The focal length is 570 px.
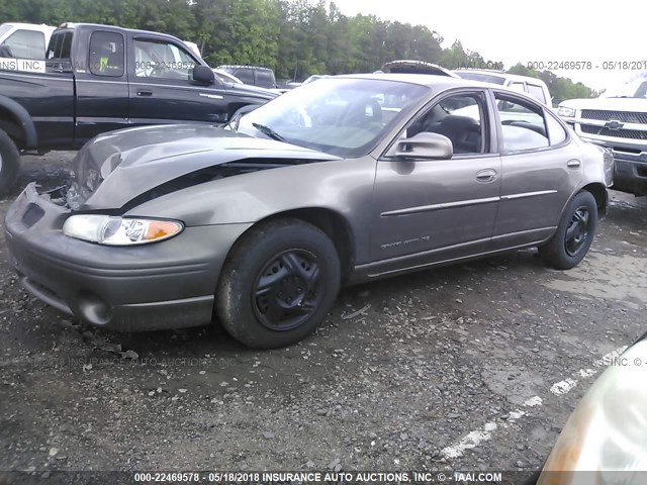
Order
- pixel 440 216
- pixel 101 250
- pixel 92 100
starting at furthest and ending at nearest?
1. pixel 92 100
2. pixel 440 216
3. pixel 101 250

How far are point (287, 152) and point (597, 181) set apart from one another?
3083 mm

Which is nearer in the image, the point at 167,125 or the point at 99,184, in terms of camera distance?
the point at 99,184

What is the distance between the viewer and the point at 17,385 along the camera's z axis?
2645 mm

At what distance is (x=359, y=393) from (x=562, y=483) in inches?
58.0

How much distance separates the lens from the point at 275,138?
12.2 feet

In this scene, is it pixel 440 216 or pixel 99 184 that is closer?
pixel 99 184

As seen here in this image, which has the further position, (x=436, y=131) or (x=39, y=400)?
(x=436, y=131)

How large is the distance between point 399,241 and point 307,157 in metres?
0.81

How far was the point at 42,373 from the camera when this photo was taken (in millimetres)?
2754

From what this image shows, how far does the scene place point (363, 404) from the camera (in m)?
2.74

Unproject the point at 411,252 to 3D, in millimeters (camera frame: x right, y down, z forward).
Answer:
(567, 62, 3650)

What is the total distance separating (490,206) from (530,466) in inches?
78.9

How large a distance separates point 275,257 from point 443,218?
1.30 meters

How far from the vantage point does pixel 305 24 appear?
5238cm

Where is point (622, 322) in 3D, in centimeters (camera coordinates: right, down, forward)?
(214, 58, 409)

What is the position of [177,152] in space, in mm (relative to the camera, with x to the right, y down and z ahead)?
(-779, -482, 3037)

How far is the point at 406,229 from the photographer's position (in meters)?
3.55

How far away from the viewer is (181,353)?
304 cm

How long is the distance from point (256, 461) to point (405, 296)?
2042 mm

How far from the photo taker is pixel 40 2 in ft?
94.5

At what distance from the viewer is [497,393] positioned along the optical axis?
9.73 feet

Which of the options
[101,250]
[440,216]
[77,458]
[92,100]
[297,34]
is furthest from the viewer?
[297,34]
